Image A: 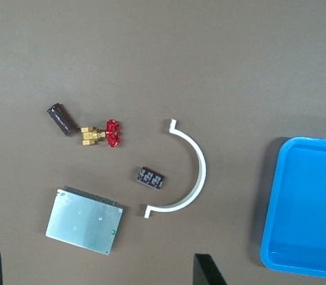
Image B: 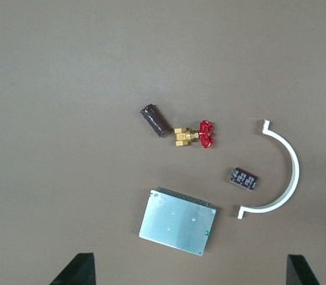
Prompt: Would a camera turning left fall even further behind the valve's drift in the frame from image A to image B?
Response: Yes

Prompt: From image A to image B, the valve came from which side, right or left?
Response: Left

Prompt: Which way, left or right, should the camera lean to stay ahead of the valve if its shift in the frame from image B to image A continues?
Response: Left

